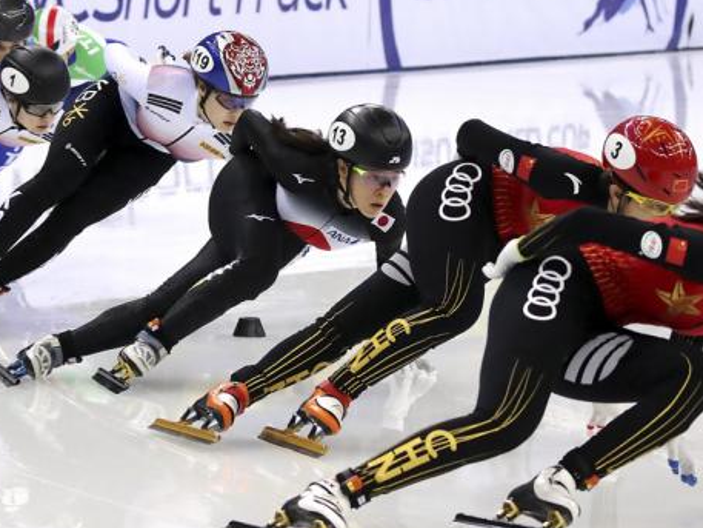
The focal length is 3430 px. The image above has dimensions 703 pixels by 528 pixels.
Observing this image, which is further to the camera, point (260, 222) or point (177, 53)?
point (177, 53)

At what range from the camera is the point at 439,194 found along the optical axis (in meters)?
9.36

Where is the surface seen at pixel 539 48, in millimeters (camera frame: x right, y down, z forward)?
(1611, -1849, 29464)

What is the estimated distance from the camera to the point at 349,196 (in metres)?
9.59

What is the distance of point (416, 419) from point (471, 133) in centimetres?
112

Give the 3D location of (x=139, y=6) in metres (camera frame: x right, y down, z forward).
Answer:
(-1.46, -1.76, 23.60)

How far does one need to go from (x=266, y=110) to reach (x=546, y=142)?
2367 millimetres

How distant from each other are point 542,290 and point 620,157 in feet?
2.74

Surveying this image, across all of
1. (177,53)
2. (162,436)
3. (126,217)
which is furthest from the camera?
(177,53)

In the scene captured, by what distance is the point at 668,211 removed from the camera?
858 cm

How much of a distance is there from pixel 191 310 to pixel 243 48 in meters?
1.22

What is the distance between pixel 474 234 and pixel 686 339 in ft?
3.59

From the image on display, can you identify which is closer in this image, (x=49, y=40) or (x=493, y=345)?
(x=493, y=345)

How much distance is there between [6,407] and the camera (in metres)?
9.88

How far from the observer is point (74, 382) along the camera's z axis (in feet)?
34.2

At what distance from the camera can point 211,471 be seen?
8.80 metres

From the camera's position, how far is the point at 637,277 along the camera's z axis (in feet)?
25.7

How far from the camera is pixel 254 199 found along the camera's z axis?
10.3 meters

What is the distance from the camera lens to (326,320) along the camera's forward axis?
9.52 meters

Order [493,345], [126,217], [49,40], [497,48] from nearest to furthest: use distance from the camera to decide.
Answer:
[493,345] < [49,40] < [126,217] < [497,48]

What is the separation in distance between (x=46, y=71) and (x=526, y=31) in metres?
17.8

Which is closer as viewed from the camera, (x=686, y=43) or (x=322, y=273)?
(x=322, y=273)

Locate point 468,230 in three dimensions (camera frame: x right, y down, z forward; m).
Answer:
(0.31, -0.09, 9.21)
